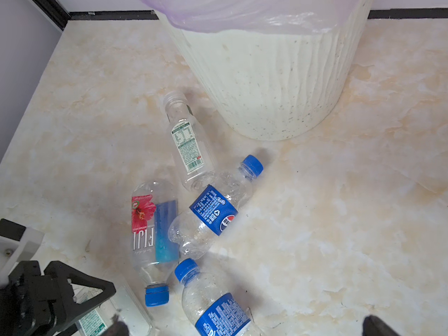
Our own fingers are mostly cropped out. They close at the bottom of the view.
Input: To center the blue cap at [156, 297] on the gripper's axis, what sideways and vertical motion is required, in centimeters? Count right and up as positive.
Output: [-11.3, -16.7]
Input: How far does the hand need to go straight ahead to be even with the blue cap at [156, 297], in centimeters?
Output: 16.3
